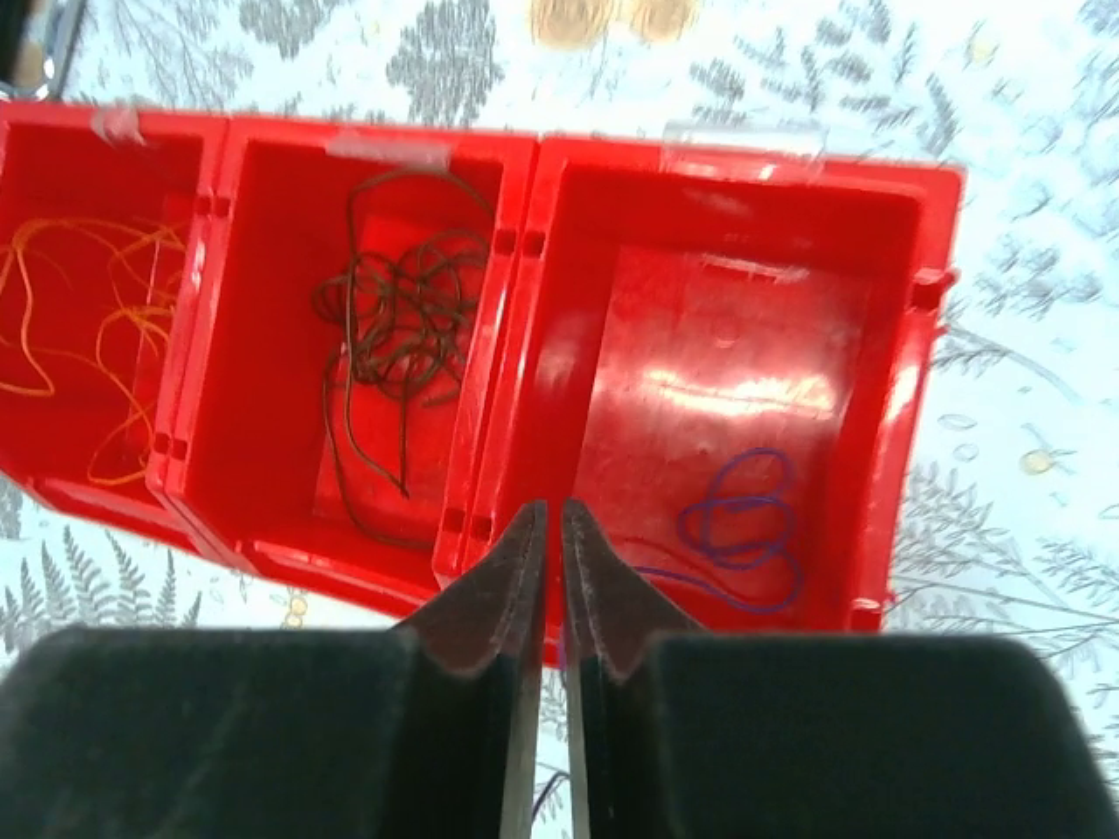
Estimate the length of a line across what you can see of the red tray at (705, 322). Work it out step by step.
Physical size: about 11.6 cm
Opposite edges: (510, 339), (914, 414)
Apparent size = sqrt((914 - 510)^2 + (414 - 339)^2) = 411 px
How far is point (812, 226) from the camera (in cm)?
21.6
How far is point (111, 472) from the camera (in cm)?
32.3
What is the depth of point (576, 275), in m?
0.236
